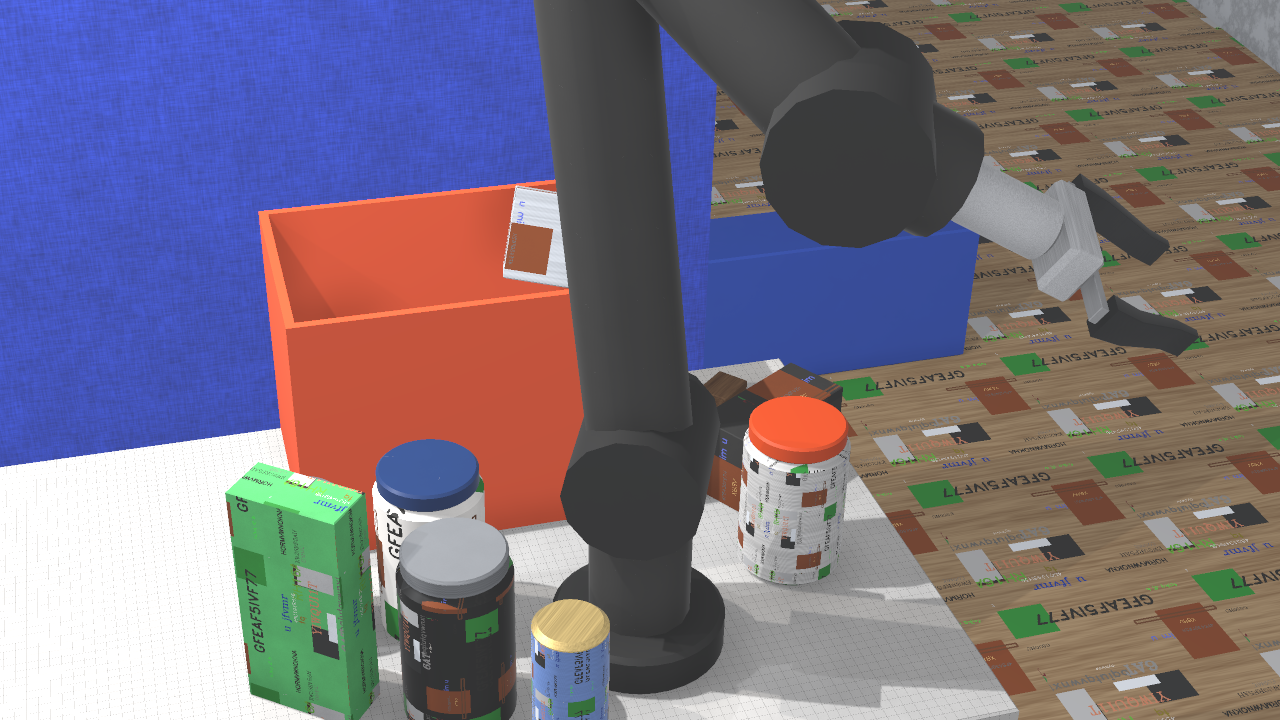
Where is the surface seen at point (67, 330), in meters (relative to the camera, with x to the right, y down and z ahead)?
(-0.575, -0.030, 1.772)

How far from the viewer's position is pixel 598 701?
119.5cm

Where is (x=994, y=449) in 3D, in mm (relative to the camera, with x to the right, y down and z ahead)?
(629, 159, 3134)

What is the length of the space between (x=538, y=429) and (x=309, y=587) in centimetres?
28.2

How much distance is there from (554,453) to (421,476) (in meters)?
0.185

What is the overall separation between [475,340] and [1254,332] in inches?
98.96

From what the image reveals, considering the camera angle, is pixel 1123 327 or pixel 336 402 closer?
pixel 1123 327

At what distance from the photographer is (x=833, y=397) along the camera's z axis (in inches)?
60.66

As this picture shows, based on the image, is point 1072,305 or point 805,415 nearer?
point 805,415

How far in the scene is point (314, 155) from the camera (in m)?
1.751

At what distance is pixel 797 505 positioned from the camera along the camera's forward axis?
1380mm

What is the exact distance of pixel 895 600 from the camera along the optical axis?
1416mm

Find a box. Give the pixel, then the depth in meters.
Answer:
(535, 239), 1.417 meters

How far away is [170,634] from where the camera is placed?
1.363 meters

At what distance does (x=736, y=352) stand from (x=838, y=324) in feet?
0.660

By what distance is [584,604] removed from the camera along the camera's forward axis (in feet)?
3.924

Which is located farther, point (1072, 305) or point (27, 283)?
point (1072, 305)

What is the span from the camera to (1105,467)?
3.094 meters
